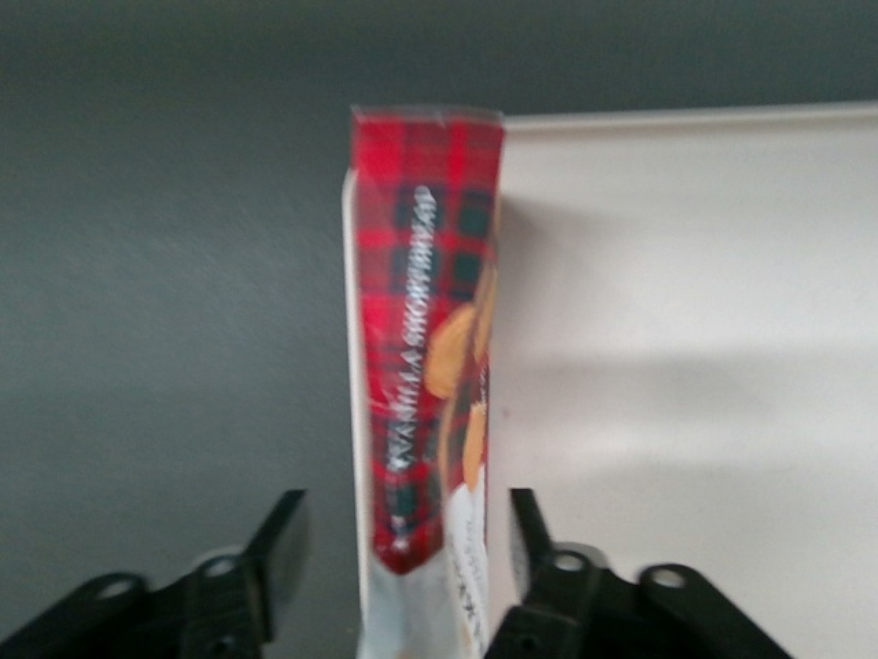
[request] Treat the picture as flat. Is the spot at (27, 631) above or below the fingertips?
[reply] The spot at (27, 631) appears below the fingertips in the picture.
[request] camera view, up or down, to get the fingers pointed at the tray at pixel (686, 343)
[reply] Camera frame says up.
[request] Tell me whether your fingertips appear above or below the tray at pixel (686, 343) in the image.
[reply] In the image, the fingertips are below the tray at pixel (686, 343).
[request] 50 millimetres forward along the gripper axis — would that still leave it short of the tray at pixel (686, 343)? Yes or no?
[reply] Yes
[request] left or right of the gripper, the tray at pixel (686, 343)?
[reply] I'm going with right.
